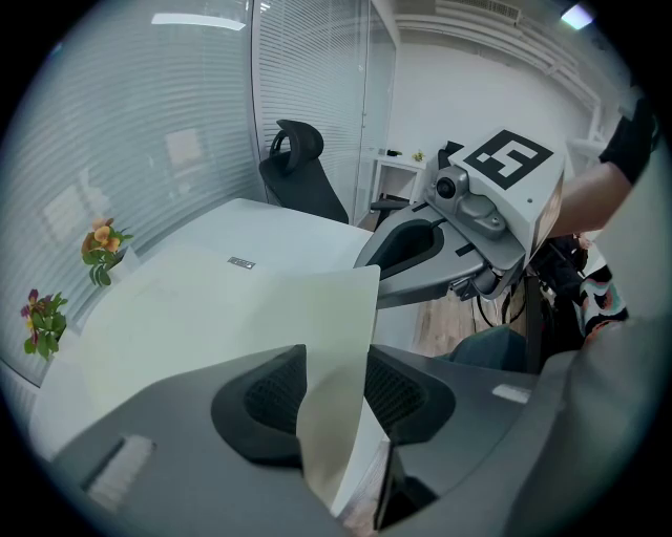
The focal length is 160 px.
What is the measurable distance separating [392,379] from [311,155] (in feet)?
2.25

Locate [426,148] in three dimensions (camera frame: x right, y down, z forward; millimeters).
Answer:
(1069, -1382, 1419)

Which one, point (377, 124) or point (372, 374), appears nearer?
point (372, 374)

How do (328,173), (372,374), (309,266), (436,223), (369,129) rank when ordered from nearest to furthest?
(372,374) → (436,223) → (309,266) → (328,173) → (369,129)

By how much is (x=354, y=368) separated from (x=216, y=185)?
61.7 centimetres

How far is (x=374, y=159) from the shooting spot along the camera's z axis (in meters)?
1.46

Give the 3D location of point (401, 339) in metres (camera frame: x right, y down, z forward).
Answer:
(0.091, 0.099, 0.194)

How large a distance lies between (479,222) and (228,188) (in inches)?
25.59

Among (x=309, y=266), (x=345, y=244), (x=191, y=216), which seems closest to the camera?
(x=309, y=266)

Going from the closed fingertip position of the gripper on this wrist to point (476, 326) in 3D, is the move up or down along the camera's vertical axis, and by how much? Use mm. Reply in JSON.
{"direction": "down", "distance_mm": 414}

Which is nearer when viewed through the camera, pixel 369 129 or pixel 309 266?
pixel 309 266

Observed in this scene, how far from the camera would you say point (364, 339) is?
0.10m

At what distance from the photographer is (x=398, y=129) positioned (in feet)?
4.71

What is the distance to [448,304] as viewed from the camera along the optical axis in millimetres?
1084

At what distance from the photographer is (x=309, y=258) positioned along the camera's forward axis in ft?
0.88

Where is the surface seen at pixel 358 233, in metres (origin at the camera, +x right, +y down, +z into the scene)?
(0.050, -0.071, 0.326)

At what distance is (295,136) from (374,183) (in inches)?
62.08

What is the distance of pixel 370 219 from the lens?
1.91m

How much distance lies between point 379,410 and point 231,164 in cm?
68.0

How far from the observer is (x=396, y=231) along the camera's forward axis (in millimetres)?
134

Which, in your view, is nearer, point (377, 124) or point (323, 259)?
point (323, 259)

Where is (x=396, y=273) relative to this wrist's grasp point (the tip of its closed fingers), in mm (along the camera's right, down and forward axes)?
(39, -49, 5)

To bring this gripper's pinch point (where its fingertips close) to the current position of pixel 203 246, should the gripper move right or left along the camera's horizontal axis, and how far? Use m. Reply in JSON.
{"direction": "left", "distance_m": 0.291}

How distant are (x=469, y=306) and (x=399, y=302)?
4.830 feet

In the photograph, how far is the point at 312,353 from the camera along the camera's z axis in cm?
10.0

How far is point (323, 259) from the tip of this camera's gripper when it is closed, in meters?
0.17

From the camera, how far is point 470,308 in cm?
105.0
